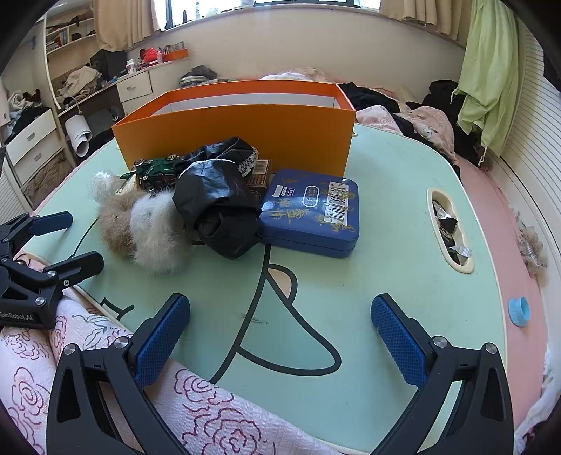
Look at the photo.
> I'd like the distance from the camera to the green toy car at pixel (156, 166).
165 mm
> Report the point-to-point distance between the crumpled black bag at pixel (217, 207) and the blue tin at pixel (311, 212).
57 mm
> I'm trying to tell which is farther from the camera, the mint-green lap table at pixel (385, 263) or the open orange box at pixel (245, 130).
The open orange box
> From where this photo was taken, how far away is the surface at (157, 280)?
123 mm
> Is the blue tin at pixel (311, 212) set back farther from the camera than the surface at (345, 407)? (Y/N)
Y
> Measure how far the surface at (389, 280) and the open orange box at pixel (245, 130) are from each other.
154 mm
> Give the depth of the crumpled black bag at pixel (217, 207) relative to the camera.
105 mm
> What's the depth to the small brown box at pixel (261, 172)?
161 mm
